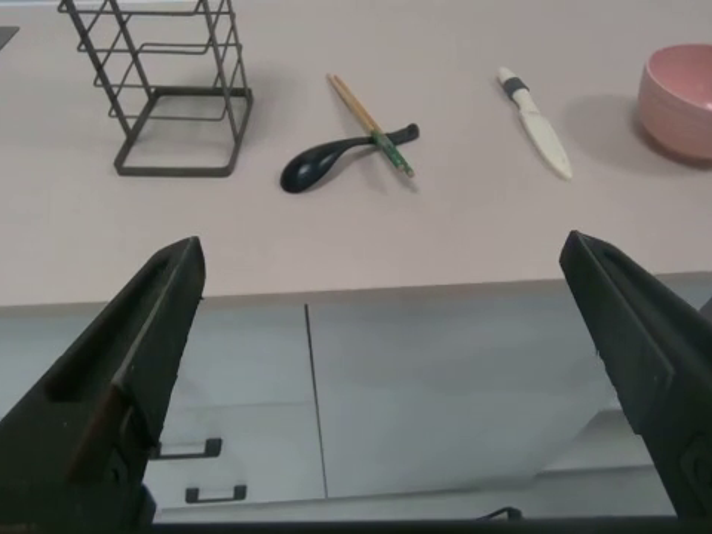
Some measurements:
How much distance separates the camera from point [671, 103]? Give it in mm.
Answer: 461 millimeters.
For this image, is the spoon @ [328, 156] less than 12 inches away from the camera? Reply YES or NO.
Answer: NO.
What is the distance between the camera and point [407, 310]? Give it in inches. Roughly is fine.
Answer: 17 inches.
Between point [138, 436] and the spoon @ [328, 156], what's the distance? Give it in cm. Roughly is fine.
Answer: 39 centimeters.
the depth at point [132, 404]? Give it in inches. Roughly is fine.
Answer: 3 inches.
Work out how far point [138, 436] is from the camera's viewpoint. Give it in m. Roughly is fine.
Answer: 0.09 meters.
